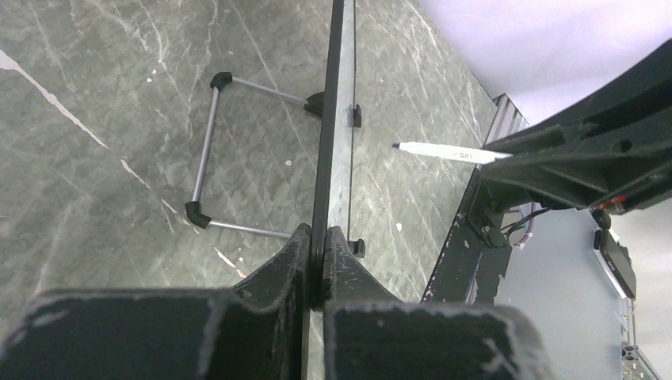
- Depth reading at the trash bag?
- I can't tell, because I don't see any trash bag.
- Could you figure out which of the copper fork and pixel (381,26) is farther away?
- I can't answer that: there isn't a copper fork in the photo.
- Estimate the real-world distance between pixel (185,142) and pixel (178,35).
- Pixel (185,142) and pixel (178,35) are 4 inches apart.
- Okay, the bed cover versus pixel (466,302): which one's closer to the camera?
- The camera can't see the bed cover from here.
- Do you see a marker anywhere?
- Yes
